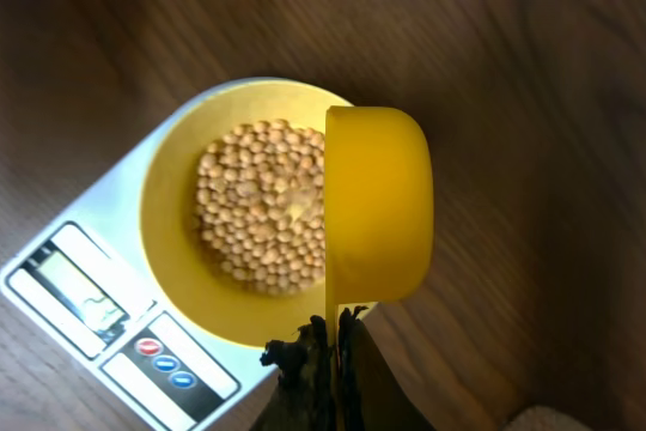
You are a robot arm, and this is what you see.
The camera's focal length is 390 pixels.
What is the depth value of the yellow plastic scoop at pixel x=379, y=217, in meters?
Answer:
around 0.100 m
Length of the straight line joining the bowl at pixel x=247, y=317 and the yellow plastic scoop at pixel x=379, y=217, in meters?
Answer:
around 0.116 m
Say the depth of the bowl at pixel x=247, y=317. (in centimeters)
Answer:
around 19.1 cm
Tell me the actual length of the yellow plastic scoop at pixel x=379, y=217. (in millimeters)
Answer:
around 54 mm
